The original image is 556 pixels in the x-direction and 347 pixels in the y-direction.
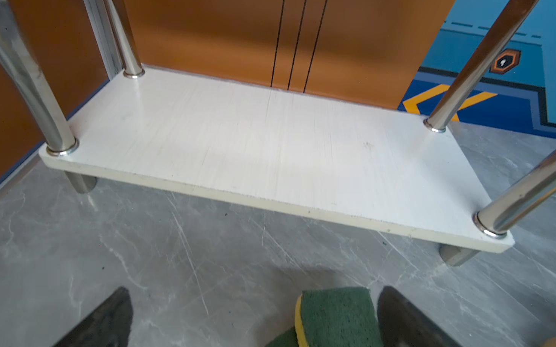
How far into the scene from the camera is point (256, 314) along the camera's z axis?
0.254 metres

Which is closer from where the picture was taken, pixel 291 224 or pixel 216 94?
pixel 291 224

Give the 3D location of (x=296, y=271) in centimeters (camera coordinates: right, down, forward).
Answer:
(1.8, 9.9, 28.7)

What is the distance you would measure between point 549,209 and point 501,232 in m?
0.230

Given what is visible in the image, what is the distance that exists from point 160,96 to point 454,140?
1.368ft

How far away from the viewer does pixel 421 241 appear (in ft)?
1.116

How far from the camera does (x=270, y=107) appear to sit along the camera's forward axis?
0.359 metres

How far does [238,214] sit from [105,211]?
15.9cm

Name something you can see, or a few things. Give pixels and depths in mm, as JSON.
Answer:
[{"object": "green sponges", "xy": [334, 330], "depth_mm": 213}]

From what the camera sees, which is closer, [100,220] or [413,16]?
[100,220]

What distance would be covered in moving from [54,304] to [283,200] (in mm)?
233

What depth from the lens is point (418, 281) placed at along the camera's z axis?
1.001 feet

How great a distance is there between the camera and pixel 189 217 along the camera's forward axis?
304mm

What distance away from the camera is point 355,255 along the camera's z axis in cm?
31.1

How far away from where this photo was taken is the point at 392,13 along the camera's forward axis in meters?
0.444

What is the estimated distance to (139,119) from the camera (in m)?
0.303

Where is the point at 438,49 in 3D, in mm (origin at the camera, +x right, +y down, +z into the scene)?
(290, -214, 480)

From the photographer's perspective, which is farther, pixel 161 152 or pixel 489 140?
pixel 489 140
